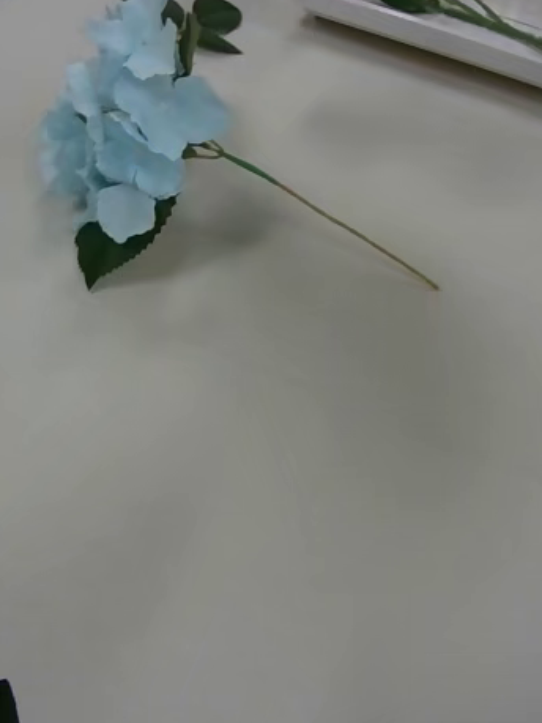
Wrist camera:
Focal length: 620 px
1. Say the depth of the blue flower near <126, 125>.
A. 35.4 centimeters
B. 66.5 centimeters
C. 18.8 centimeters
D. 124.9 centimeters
A. 35.4 centimeters
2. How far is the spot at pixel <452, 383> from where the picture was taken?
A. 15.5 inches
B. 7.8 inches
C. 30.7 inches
A. 15.5 inches
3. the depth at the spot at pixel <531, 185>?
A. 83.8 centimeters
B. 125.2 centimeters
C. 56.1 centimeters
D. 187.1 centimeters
C. 56.1 centimeters
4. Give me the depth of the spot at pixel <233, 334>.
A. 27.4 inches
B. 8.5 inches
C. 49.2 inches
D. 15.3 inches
D. 15.3 inches
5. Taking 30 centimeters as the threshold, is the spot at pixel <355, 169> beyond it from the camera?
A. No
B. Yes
B. Yes
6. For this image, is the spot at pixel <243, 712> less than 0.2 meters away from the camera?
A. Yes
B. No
B. No
